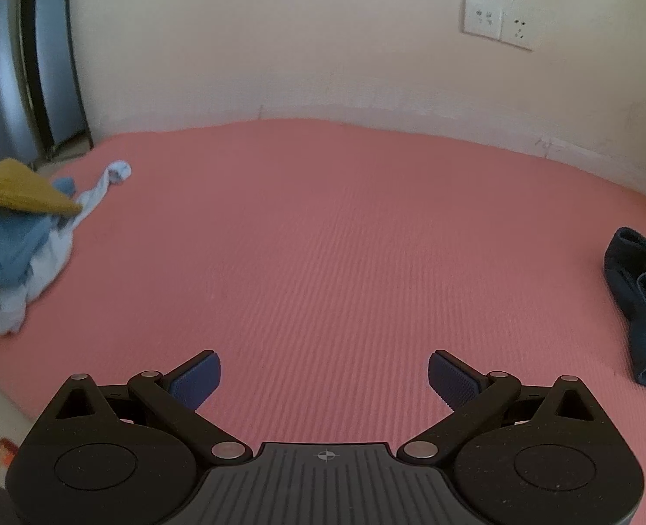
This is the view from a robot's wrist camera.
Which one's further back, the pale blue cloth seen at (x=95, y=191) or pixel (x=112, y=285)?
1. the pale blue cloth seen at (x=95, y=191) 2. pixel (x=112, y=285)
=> 1
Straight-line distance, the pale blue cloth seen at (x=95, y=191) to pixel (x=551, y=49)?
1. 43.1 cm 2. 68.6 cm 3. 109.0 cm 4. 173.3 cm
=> 3
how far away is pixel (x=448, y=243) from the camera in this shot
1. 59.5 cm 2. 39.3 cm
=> 2
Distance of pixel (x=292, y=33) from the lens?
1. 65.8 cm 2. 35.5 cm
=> 1
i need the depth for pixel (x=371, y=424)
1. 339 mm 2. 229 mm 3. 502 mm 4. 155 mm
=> 2
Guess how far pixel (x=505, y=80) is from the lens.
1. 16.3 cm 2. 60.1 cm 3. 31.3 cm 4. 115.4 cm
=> 2
